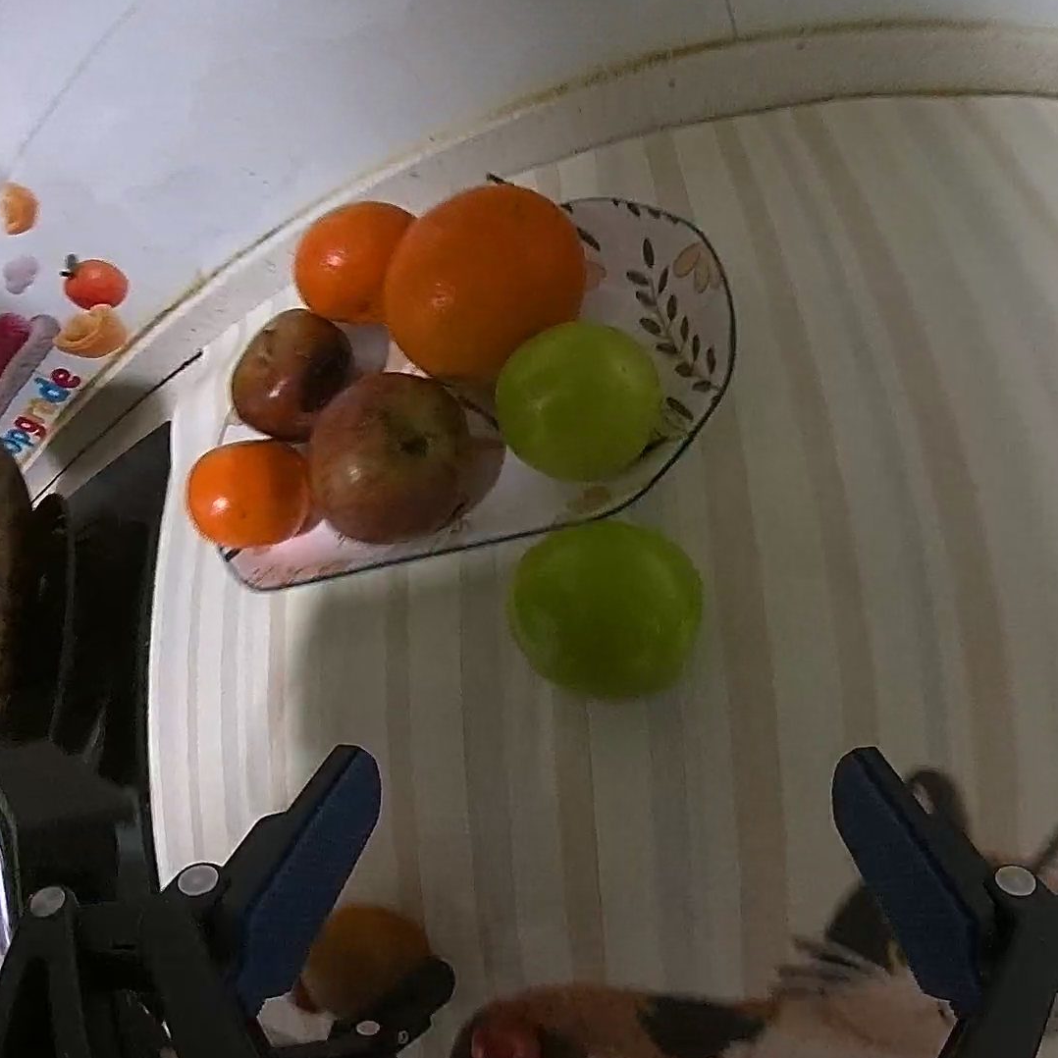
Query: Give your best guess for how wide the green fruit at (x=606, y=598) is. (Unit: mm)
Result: 58 mm
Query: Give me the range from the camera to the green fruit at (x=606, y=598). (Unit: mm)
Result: 171 mm
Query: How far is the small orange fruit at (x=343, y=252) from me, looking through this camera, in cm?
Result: 20.9 cm
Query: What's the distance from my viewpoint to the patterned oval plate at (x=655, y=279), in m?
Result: 0.229 m
